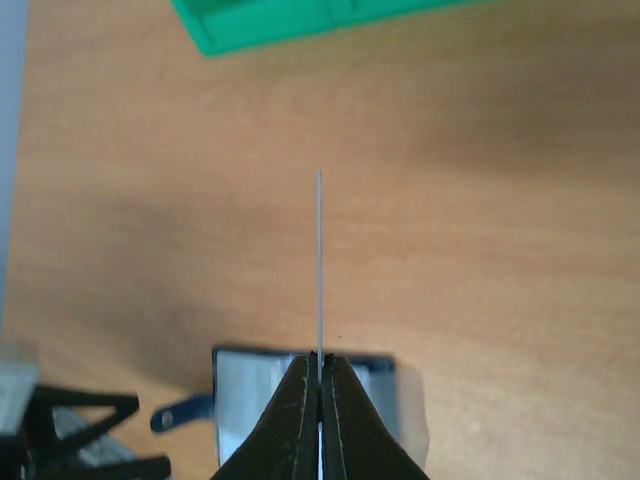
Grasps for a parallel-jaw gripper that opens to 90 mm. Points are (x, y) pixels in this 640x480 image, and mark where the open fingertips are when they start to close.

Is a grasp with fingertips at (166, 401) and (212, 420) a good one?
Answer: Yes

